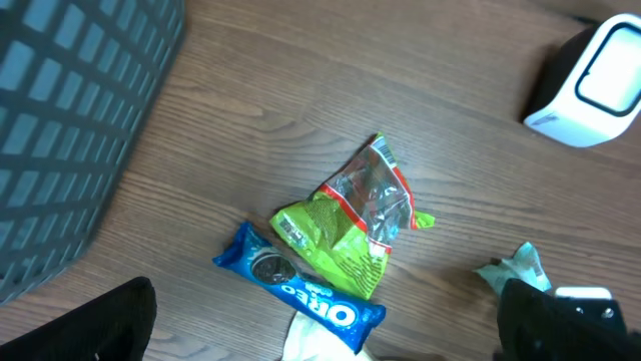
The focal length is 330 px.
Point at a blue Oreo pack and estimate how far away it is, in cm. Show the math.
Pixel: (346, 314)
Edge pixels: (233, 243), (370, 330)
Span in the image = √((370 − 233)² + (330 − 243)²) = 162 px
Actual span ≈ 17.9 cm
Depth = focal length × actual span ÷ span in the image = 330 × 17.9 ÷ 162 = 36.5 cm
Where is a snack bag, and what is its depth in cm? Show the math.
Pixel: (339, 227)
Edge pixels: (311, 264), (408, 188)
Span in the image = √((408 − 311)² + (264 − 188)²) = 123 px
Actual span ≈ 13.8 cm
Depth = focal length × actual span ÷ span in the image = 330 × 13.8 ÷ 123 = 37.0 cm
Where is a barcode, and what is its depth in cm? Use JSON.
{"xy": [379, 145], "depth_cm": 36.5}
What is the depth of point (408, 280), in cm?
39.8
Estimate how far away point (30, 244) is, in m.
0.247
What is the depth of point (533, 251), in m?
0.404
